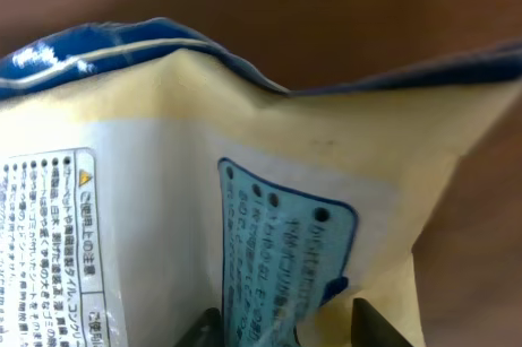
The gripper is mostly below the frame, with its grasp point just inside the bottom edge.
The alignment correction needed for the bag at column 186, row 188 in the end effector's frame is 0.024 meters left and 0.032 meters up.
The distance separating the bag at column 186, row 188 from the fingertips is 0.046 meters.
